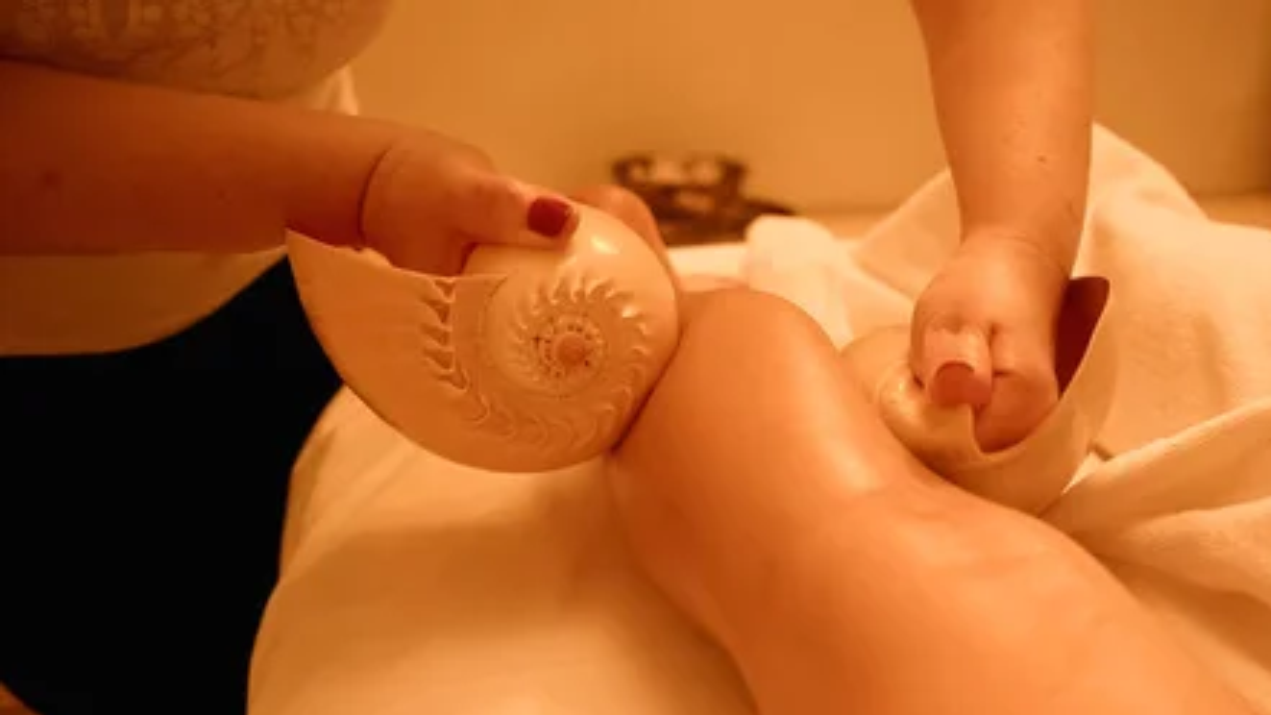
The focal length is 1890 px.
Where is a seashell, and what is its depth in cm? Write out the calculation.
Pixel: (500, 344)
Edge pixels: (315, 332), (672, 350)
Span in the image = √((672 - 315)² + (350 - 332)²) = 357 px
Physical span ≈ 15.5 cm
Depth = focal length × physical span / span in the image = 1890 × 15.5 / 357 = 82.1 cm
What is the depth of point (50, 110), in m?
0.813
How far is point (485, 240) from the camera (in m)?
0.818
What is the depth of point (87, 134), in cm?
80.9
